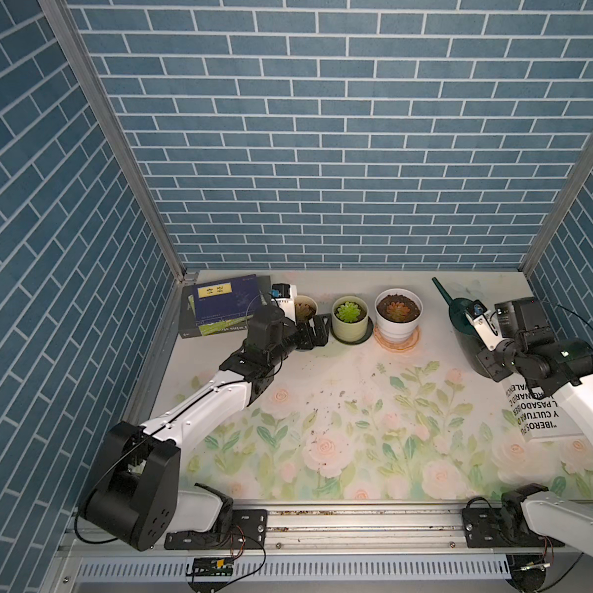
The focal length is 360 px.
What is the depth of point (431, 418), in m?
0.910
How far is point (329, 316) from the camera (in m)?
0.818
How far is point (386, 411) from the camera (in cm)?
92.4
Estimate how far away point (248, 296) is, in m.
1.064
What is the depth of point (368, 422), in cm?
90.5
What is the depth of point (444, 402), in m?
0.939
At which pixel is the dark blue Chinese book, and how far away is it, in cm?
(217, 301), 105.0 cm
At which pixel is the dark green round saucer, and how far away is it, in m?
(369, 332), 1.061 m
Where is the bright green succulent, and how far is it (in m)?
(349, 311), 1.007 m
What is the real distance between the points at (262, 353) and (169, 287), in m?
0.733
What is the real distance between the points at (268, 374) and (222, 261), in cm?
71.0
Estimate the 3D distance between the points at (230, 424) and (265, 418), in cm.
8.6
